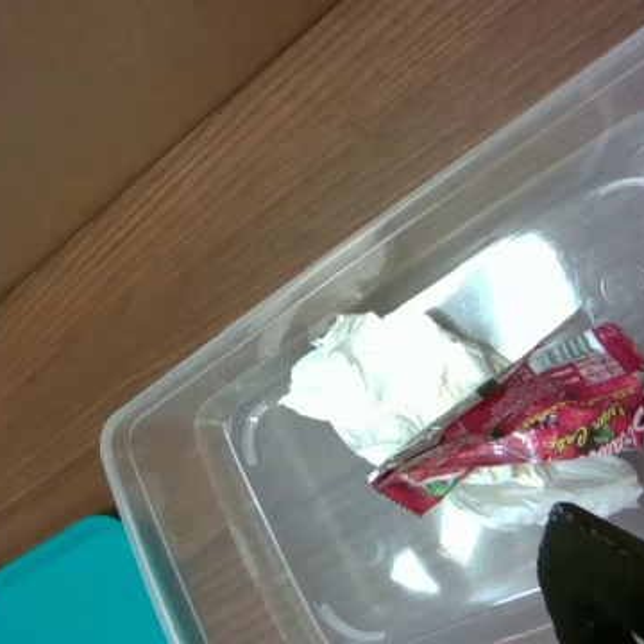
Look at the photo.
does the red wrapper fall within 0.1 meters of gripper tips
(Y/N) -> N
